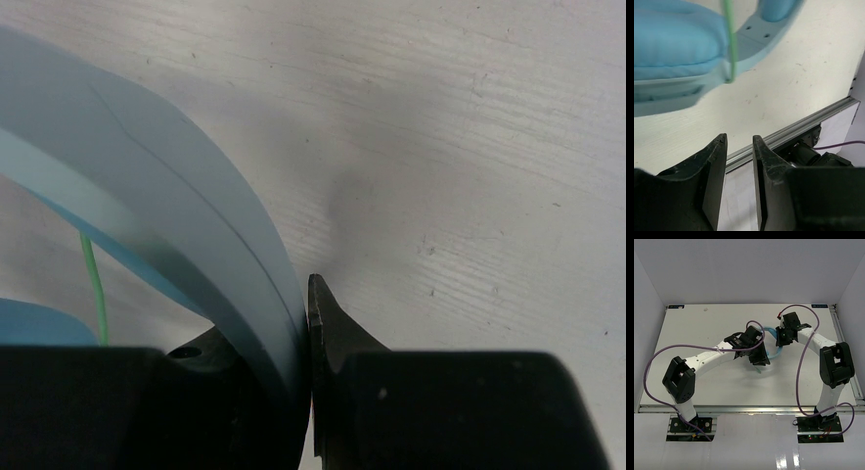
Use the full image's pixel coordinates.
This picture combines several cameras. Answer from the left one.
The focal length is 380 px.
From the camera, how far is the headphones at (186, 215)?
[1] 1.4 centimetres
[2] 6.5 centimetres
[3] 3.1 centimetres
2
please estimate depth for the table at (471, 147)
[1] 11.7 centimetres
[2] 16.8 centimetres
2
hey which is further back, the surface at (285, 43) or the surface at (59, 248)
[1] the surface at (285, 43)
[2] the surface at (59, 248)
2
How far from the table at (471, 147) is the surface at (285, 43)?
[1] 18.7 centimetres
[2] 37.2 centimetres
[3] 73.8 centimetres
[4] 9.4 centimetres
4
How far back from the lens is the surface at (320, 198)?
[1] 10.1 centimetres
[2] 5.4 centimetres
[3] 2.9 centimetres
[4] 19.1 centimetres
4
